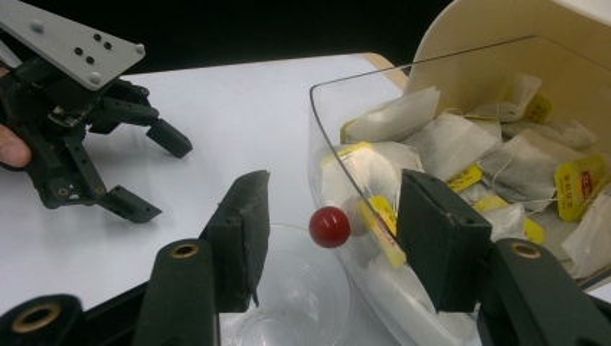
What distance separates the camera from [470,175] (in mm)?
159

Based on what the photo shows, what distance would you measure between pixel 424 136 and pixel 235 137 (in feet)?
0.725

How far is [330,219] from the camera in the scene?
0.350 ft

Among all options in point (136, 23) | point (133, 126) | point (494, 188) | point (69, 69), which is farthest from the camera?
point (136, 23)

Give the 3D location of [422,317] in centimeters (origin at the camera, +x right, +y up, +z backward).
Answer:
(3.2, -3.9, -8.4)

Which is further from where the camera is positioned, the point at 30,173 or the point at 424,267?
the point at 30,173

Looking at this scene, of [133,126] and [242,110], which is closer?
[133,126]

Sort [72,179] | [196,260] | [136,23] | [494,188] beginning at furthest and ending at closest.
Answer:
1. [136,23]
2. [72,179]
3. [494,188]
4. [196,260]

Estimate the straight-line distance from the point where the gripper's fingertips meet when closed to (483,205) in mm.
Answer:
89

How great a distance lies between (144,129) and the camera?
0.331 m

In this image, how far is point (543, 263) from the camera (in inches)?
2.42

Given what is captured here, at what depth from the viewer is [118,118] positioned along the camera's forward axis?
0.849 ft

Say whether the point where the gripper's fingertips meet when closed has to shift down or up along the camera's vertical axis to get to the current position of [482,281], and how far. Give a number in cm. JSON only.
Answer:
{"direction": "down", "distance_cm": 1.8}

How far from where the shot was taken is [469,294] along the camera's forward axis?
0.073m

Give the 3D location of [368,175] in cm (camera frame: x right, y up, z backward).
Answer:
(2.9, -0.1, -14.4)

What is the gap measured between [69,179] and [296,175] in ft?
0.604

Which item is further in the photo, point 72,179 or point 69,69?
point 72,179

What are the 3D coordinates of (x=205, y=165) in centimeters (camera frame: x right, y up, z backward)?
(-9.8, 0.8, -30.8)

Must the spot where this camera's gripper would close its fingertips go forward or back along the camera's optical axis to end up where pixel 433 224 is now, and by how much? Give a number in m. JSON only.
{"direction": "back", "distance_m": 0.035}

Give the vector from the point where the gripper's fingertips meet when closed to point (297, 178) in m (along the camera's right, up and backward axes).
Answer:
(-0.016, 0.001, -0.203)

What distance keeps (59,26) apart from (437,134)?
226 millimetres

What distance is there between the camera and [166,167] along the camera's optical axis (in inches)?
11.74

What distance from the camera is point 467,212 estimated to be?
7.4cm

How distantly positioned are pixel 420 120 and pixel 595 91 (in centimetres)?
9.6

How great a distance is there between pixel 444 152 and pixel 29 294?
0.273 metres

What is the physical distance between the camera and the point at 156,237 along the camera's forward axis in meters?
0.247

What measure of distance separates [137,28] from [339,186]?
0.563 metres
